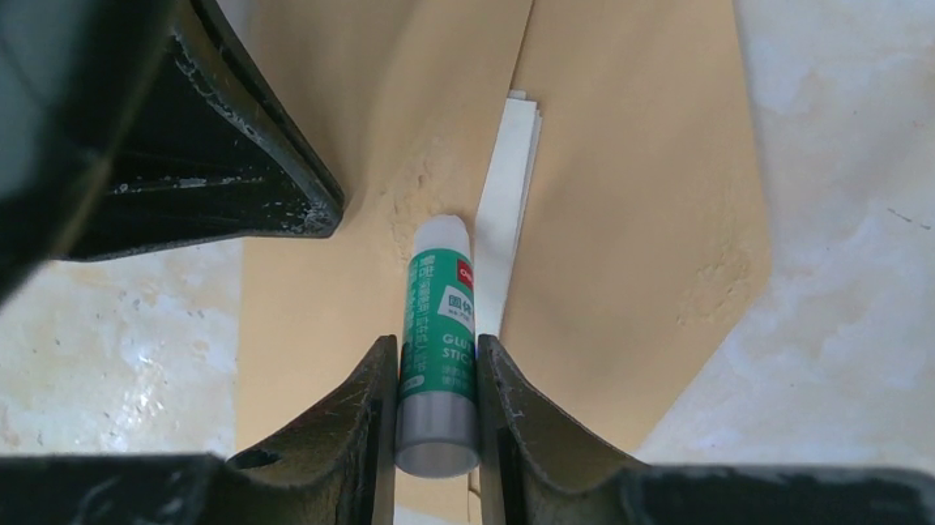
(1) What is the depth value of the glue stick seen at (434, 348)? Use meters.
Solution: 0.132 m
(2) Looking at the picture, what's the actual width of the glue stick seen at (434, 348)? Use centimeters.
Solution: 1.7 cm
